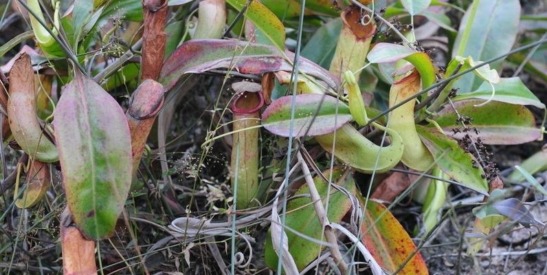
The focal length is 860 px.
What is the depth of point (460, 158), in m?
0.829
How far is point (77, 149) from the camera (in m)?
0.709
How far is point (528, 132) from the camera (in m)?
0.878
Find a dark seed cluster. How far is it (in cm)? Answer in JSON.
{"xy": [476, 148], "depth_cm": 79.2}
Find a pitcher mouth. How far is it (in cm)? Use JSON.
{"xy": [247, 102], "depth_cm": 83.2}
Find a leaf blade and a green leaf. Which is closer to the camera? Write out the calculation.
Leaf blade: pixel (93, 155), depth ≈ 71.2 cm
Green leaf: pixel (234, 60), depth ≈ 82.4 cm
Comparison: 71.2 < 82.4
Answer: leaf blade
